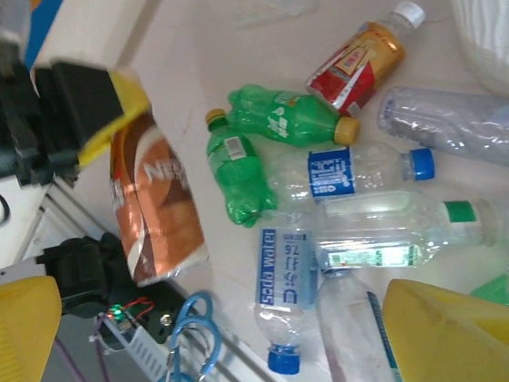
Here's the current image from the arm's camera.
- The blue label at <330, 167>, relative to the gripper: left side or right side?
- right
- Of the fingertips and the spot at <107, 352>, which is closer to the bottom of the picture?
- the spot at <107, 352>
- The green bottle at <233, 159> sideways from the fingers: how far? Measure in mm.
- right by 15 mm
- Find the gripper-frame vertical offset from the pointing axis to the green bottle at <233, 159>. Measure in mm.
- down by 106 mm
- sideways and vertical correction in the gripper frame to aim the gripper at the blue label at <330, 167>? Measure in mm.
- right by 108 mm; down by 84 mm
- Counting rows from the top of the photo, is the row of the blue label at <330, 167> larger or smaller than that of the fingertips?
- smaller
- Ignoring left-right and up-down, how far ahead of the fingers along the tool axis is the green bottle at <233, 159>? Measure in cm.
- 31 cm
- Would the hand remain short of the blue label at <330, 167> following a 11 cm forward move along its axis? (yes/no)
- yes
